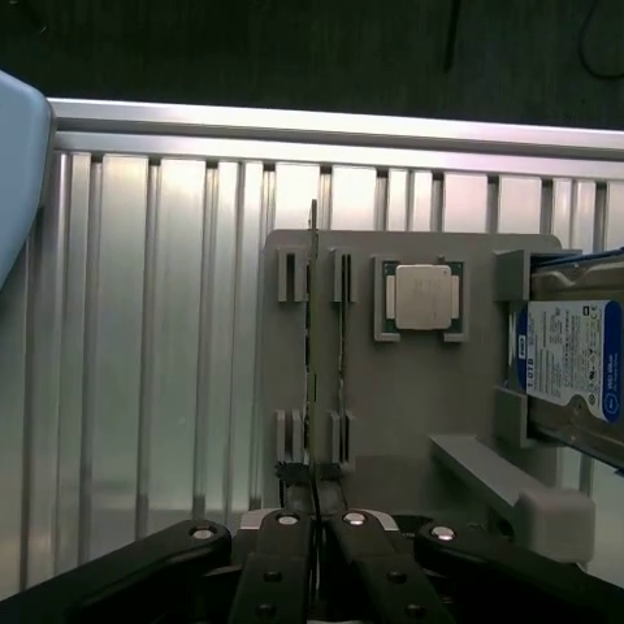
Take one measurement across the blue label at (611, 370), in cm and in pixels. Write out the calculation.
True size ≈ 5.8 cm
Edge pixels: (611, 421), (613, 302)
Apparent size = √((613 − 611)² + (421 − 302)²) = 119 px
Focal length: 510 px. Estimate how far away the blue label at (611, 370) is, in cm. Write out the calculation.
Depth = focal length × true size / apparent size = 510 × 5.8 / 119 = 24.9 cm
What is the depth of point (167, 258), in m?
0.356
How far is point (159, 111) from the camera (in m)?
0.352
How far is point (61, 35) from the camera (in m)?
1.175
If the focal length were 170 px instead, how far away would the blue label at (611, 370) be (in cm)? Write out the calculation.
Depth = focal length × true size / apparent size = 170 × 5.8 / 119 = 8.3 cm
